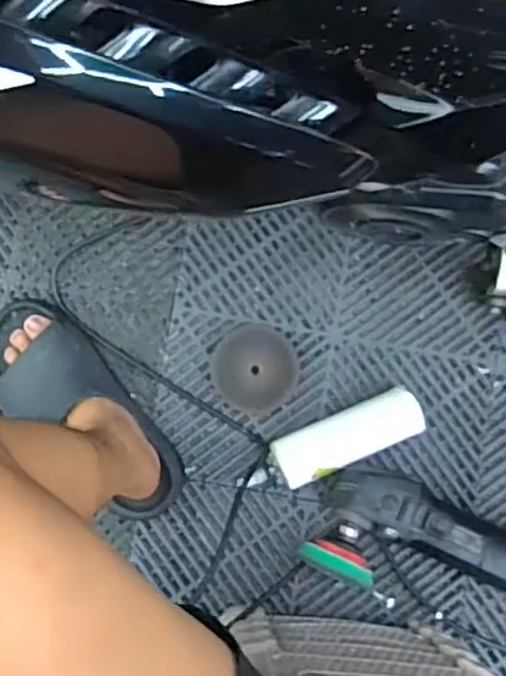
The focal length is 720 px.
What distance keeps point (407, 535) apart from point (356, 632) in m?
0.116

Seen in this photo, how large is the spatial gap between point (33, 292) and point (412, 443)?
492mm

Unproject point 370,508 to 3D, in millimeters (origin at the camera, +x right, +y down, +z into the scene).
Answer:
(124, 183, 782)

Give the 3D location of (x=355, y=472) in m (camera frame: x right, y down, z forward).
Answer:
(0.112, 0.150, 0.807)

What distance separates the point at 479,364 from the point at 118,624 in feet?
2.027

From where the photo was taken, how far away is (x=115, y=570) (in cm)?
40.2

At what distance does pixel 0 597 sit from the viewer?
1.100 ft

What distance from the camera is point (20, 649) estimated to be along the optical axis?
337mm

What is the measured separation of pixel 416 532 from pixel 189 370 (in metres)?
0.310

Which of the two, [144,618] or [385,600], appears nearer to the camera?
[144,618]

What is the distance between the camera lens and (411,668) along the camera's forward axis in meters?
0.669

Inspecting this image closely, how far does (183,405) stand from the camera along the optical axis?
84.6cm

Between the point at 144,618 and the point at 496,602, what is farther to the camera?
the point at 496,602

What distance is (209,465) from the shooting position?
2.759 feet

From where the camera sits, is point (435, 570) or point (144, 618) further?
point (435, 570)

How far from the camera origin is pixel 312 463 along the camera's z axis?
32.36 inches

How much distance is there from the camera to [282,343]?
2.748ft

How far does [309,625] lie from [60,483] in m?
0.409

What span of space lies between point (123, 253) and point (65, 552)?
0.539 metres

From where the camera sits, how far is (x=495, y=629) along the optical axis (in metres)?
0.855

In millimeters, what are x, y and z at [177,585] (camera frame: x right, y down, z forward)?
(-90, 287, 830)
